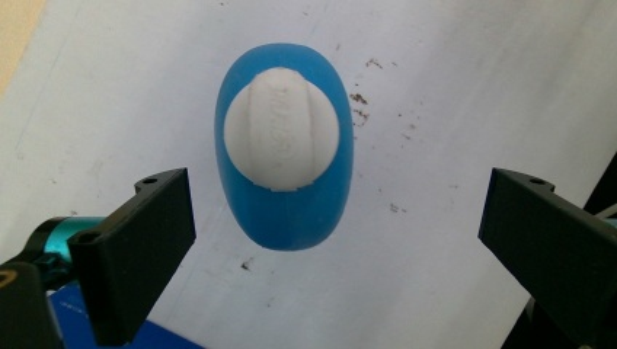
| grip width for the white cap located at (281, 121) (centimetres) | 3.1 |
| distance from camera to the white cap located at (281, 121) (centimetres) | 7.9 |
